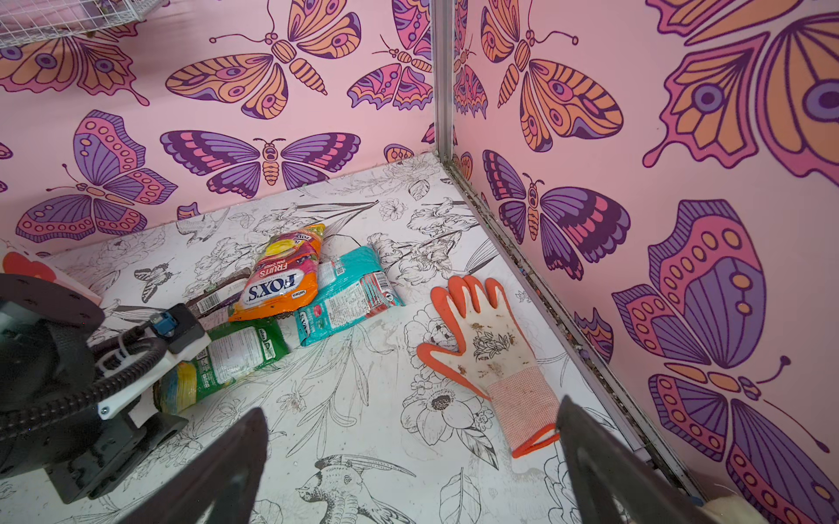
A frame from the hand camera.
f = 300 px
A vertical line sweeps across the photo from left to right. Which does it reach last, the orange glove or the teal packet located at (356, 293)?
[1] the teal packet [2] the orange glove
-> [2]
If the image were wrongly displayed as its mirror image, which way would one look from the teal packet located at (356, 293) to find the orange glove, left or right?
[1] left [2] right
-> [1]
